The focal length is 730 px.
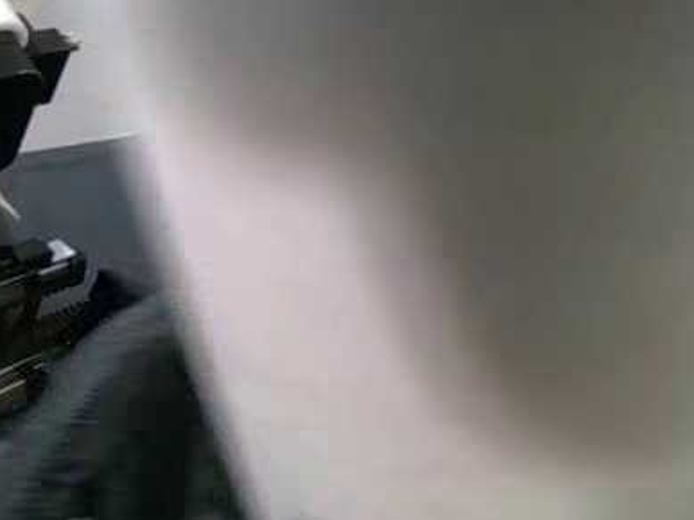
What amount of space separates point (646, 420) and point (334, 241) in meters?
0.028

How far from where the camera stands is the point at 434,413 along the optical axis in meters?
0.058

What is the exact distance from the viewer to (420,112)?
0.045m

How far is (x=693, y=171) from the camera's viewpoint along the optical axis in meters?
0.046

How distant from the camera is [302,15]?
43 millimetres

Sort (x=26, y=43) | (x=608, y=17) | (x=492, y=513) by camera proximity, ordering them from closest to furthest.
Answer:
(x=608, y=17) < (x=492, y=513) < (x=26, y=43)

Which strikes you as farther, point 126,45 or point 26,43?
point 26,43

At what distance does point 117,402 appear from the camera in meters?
0.068

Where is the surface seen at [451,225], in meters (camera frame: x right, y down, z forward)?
(0.007, -0.002, 0.049)

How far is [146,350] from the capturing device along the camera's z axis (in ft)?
0.239

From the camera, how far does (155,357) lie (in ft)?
0.238

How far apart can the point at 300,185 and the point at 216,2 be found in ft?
0.043

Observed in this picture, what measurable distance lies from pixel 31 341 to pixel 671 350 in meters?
0.172

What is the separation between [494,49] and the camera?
4.2cm

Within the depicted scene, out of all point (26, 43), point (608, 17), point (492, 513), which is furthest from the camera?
point (26, 43)

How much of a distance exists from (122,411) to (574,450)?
0.040m

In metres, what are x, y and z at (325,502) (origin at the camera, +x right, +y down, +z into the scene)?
(-0.002, 0.021, 0.063)

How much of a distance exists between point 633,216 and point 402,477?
2.8 centimetres

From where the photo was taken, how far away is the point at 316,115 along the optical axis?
1.80 inches

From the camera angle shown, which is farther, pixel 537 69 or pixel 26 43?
pixel 26 43

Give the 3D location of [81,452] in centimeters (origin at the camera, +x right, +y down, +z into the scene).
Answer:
(-2.3, 1.7, 6.3)
